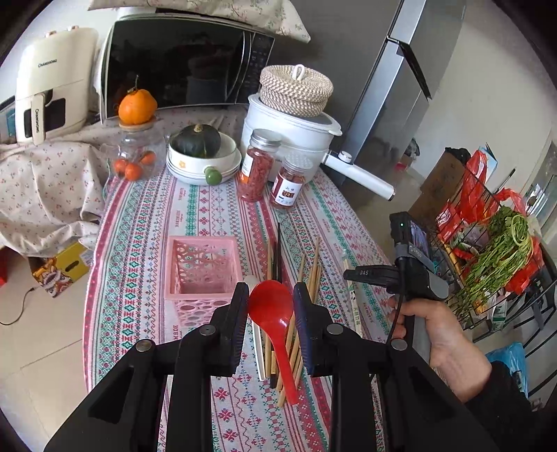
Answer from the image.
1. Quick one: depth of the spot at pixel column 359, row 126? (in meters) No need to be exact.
0.56 meters.
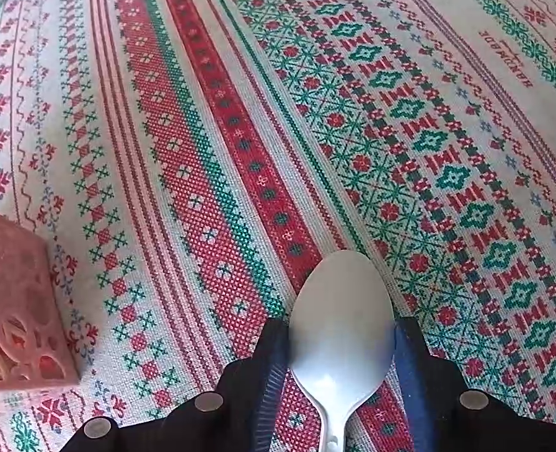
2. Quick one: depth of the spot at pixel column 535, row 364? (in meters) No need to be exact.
0.11 meters.
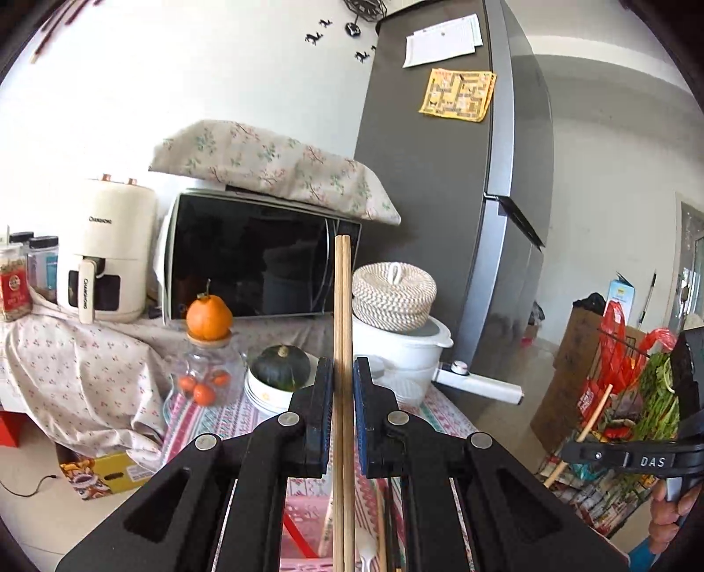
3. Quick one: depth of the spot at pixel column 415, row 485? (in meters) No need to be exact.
0.05 meters.
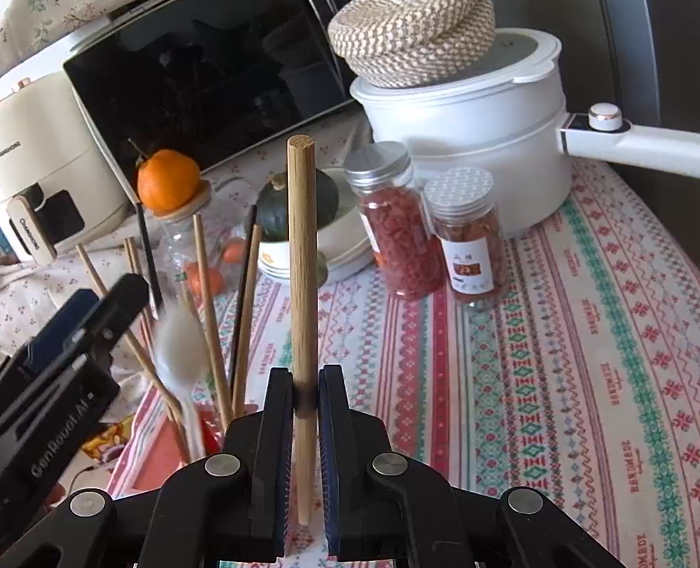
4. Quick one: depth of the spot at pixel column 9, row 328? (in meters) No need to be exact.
0.56 meters.
